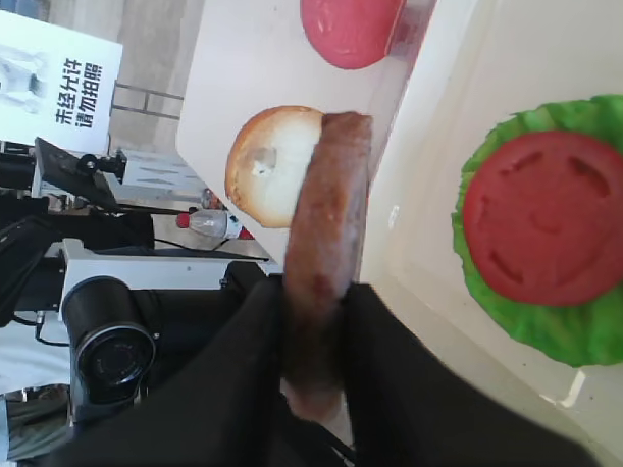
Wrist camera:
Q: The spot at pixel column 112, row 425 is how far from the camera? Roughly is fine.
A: approx. 6 centimeters
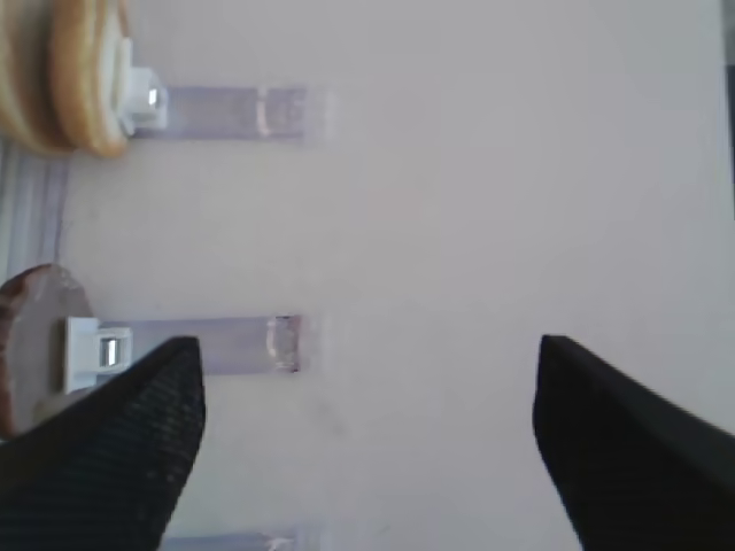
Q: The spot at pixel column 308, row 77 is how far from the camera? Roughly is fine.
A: approx. 37 centimeters
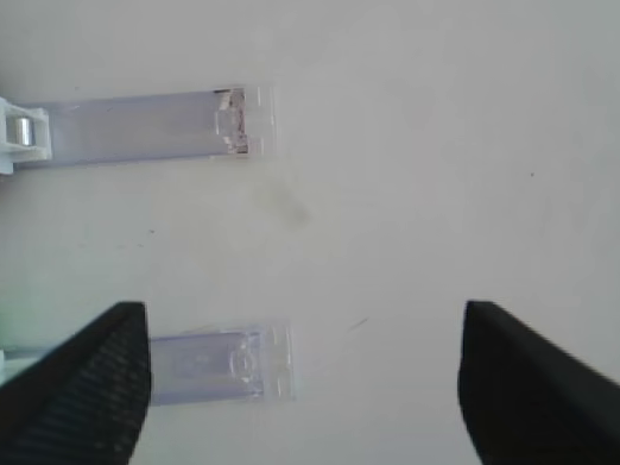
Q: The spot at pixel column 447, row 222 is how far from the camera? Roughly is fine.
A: approx. 30 centimeters
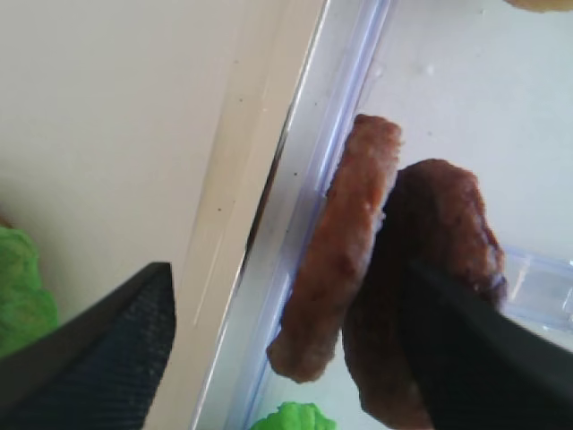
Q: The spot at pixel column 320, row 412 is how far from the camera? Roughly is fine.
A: approx. 19 centimeters
